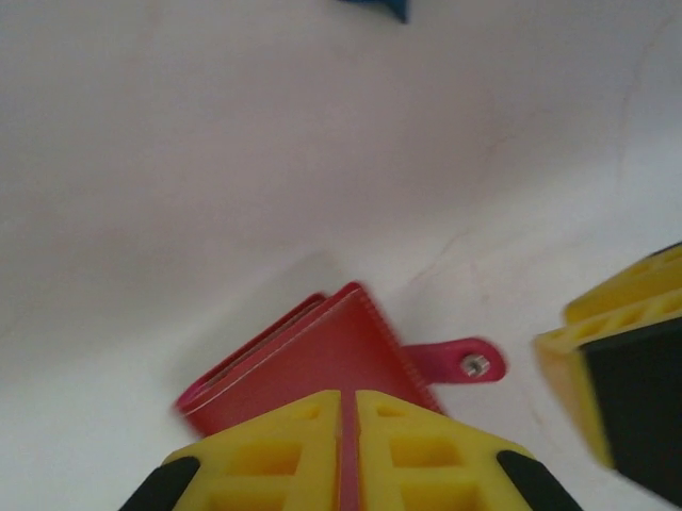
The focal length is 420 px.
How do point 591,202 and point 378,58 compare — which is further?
point 591,202

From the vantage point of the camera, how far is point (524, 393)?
221mm

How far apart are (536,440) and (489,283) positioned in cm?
9.1

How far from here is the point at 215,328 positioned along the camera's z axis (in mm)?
159

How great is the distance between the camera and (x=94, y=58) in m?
0.145

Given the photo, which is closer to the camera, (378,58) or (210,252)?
(210,252)

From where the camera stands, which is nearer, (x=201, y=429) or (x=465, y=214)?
(x=201, y=429)

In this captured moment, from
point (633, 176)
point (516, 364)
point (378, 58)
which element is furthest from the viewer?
point (633, 176)

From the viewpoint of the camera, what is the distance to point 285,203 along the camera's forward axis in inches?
6.75

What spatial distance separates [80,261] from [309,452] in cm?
11.7

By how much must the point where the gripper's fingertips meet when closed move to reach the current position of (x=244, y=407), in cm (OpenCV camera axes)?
(-3.6, 1.9, 5.3)

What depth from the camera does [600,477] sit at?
244 mm

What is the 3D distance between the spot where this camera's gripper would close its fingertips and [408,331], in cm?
10.4

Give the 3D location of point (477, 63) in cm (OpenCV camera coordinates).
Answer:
(7.1, -9.9, 21.5)

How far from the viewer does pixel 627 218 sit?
0.855 feet

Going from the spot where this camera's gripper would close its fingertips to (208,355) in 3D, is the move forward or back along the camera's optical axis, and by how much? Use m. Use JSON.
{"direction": "forward", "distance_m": 0.064}

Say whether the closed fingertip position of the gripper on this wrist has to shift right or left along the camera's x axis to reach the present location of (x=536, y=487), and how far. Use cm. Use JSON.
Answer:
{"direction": "right", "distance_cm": 2.5}

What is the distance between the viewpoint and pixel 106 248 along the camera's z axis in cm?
14.5

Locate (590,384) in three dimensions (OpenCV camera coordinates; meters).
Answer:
(0.064, 0.033, 0.106)

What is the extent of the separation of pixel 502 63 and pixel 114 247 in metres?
0.208

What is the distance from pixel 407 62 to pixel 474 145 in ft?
0.174

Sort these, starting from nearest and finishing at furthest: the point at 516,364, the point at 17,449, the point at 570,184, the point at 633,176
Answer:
the point at 17,449 < the point at 516,364 < the point at 570,184 < the point at 633,176

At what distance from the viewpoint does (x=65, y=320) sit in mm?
139

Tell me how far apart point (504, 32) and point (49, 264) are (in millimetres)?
238

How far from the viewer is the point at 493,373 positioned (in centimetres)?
15.9

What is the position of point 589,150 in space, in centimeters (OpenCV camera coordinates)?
(14.8, -6.2, 24.8)

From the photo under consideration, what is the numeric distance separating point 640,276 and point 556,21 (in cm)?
17.6
